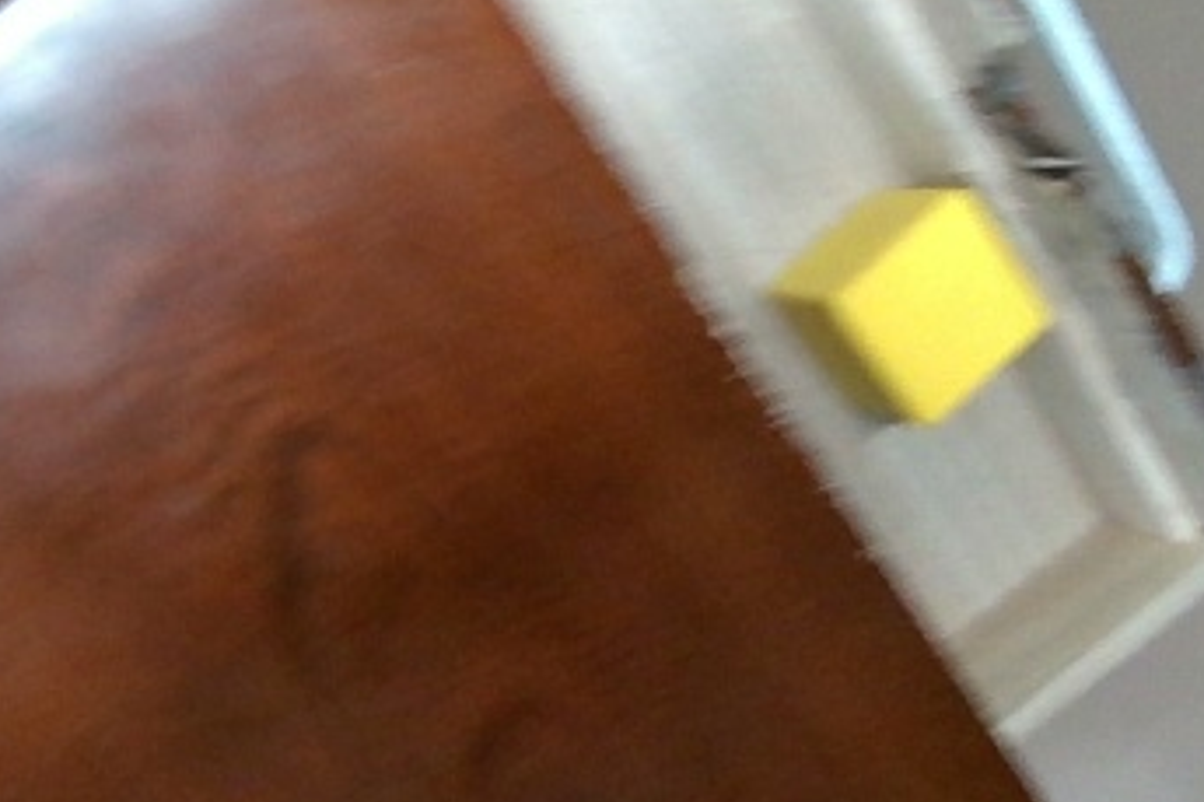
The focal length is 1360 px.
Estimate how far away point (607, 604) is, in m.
0.339
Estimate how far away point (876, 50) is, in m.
0.383
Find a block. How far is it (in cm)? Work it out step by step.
Pixel: (911, 299)
Opposite edges: (832, 374), (999, 225)
Size in the image = √((999 − 832)² + (374 − 225)²) = 224 px
Actual size ≈ 6.2 cm
Depth = focal length × actual size / size in the image = 1360 × 6.2 / 224 = 37.6 cm
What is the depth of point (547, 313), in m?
0.320
